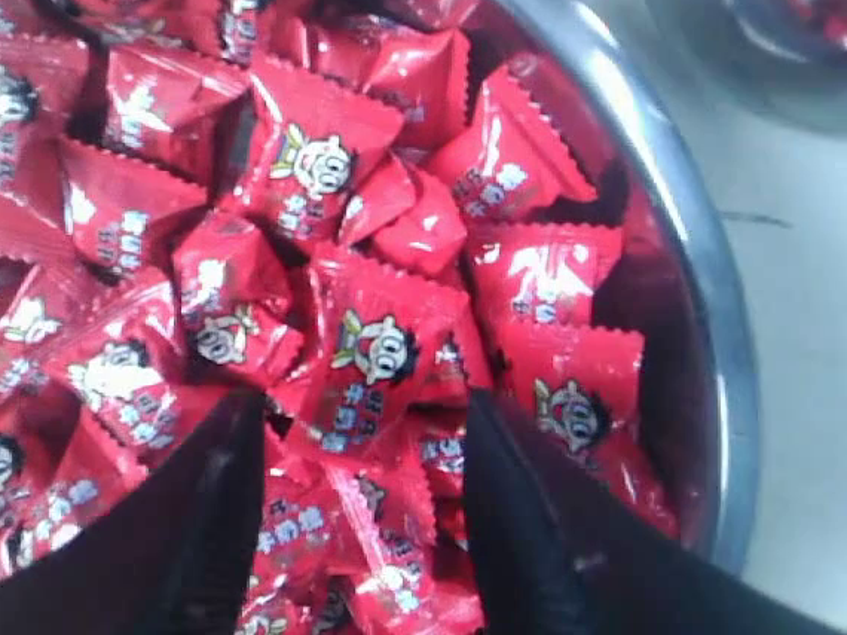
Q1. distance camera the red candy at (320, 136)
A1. 135 mm.

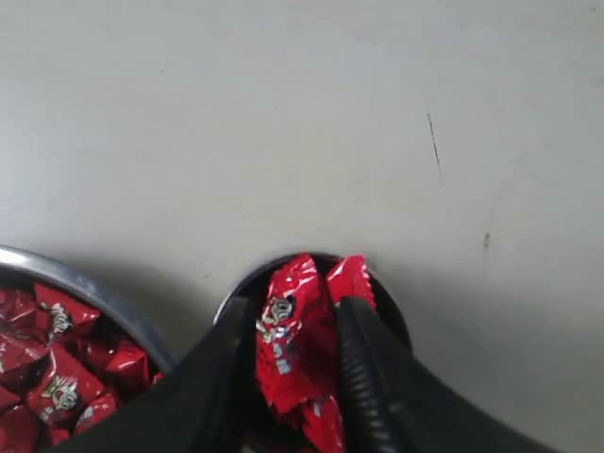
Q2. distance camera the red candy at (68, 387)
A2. 195 mm.

